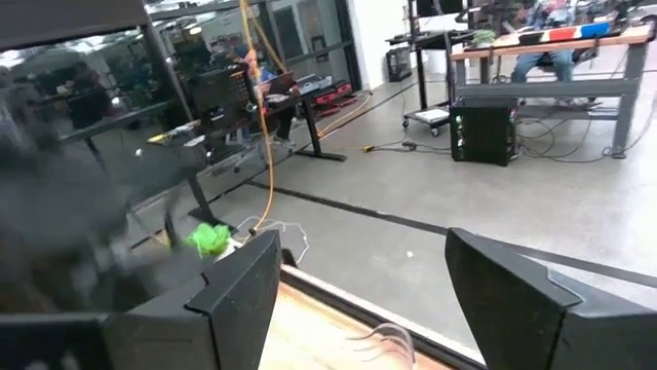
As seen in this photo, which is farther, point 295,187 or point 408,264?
point 295,187

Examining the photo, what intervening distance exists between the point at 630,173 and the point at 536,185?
62.7 centimetres

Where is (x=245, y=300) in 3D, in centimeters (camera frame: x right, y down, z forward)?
(-2.0, 2.6, 7.4)

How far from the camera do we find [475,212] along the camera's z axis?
2386 mm

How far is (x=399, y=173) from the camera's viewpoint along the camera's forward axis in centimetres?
319.2

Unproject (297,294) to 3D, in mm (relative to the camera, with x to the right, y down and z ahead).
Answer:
(-79, 230, 704)

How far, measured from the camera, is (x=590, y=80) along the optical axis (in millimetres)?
2636

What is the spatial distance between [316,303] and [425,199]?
2.141m

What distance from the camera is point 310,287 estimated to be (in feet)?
2.298

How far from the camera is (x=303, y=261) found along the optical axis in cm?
229.6

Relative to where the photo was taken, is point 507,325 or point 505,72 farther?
point 505,72

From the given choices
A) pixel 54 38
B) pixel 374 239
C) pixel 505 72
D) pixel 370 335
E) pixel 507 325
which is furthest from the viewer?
pixel 505 72

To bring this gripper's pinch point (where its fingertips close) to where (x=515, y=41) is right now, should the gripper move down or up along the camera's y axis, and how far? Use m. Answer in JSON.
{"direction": "up", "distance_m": 1.212}

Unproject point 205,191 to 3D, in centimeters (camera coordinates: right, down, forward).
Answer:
(-140.9, 7.1, 364.2)

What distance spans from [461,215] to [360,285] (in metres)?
0.932

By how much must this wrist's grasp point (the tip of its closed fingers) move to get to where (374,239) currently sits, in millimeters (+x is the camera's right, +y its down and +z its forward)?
(265, 365, 2232)

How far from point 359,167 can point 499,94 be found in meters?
1.479

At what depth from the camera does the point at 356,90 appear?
616.8 centimetres

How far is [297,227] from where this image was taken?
270.7 centimetres

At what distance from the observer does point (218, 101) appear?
2.482 m

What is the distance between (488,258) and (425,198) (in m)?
2.691

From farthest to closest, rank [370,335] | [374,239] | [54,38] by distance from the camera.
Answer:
[54,38], [374,239], [370,335]

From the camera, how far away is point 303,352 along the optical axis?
22.63 inches

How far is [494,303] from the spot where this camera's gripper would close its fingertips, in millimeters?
42

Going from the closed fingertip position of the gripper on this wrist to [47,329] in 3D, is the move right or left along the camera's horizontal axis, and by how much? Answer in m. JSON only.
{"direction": "left", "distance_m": 0.041}

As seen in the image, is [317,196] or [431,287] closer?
[431,287]

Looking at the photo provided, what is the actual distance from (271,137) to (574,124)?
128.15 inches
